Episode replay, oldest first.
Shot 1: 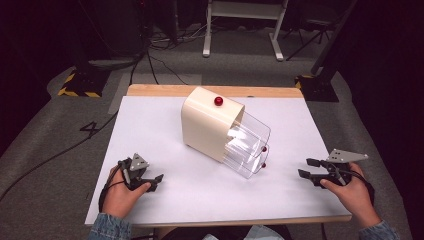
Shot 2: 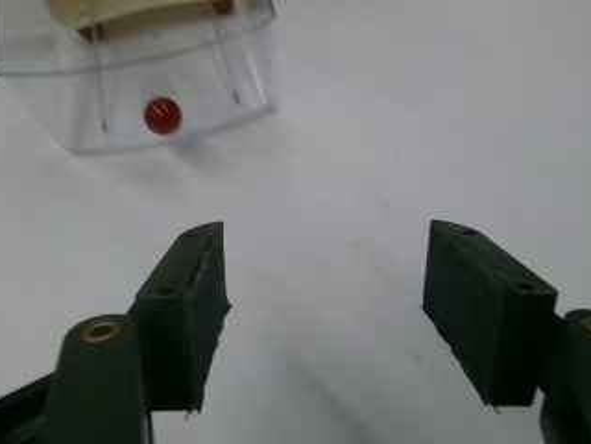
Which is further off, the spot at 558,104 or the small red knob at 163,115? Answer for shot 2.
the spot at 558,104
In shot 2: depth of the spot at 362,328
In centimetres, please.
16.2 centimetres
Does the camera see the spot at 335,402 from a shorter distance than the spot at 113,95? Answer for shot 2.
yes
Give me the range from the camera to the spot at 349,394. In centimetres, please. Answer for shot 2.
14.8 centimetres
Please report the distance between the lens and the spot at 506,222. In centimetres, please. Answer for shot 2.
18.7 centimetres
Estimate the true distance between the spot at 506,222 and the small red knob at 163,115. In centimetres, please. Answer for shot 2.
16.5 centimetres
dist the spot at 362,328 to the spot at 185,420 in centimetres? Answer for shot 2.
7.5 centimetres
